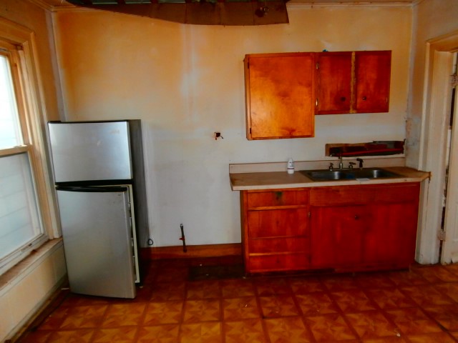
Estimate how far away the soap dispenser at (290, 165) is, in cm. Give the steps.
Edge pixels: (290, 157), (290, 174)
Real size ~ 16.5 cm
Apparent size = 174 - 157 = 17 px
Focal length ~ 320 px
Depth = focal length * real size / apparent size = 320 * 16.5 / 17 = 310.6 cm
